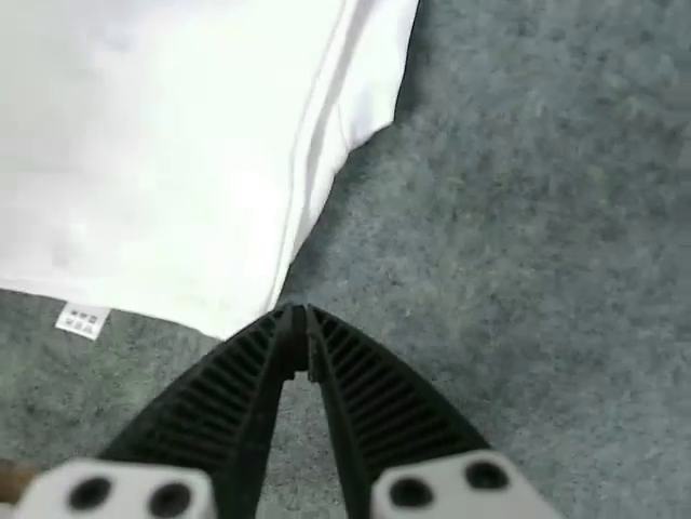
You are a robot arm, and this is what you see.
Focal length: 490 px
What is the distance between the camera and the tag? In cm, please. Reply in plain English.
=> The depth is 19 cm.
